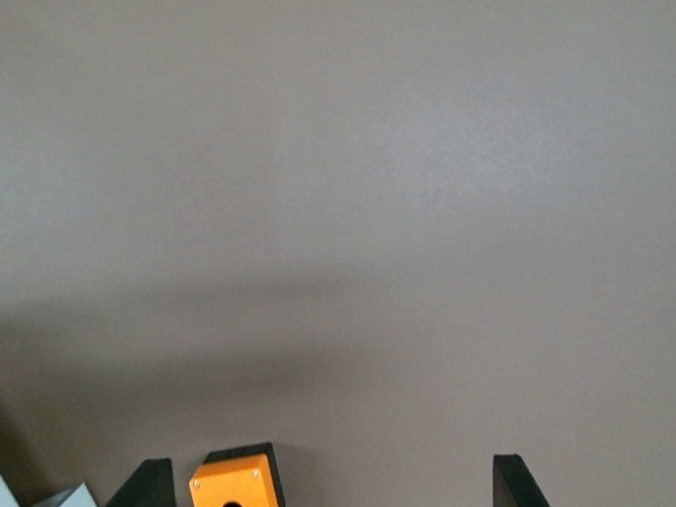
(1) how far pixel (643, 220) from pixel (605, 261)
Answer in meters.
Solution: 0.055
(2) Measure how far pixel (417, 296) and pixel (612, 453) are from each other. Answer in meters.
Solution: 0.271
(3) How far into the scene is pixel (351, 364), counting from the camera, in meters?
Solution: 0.568
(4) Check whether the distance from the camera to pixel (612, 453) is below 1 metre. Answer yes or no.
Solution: yes
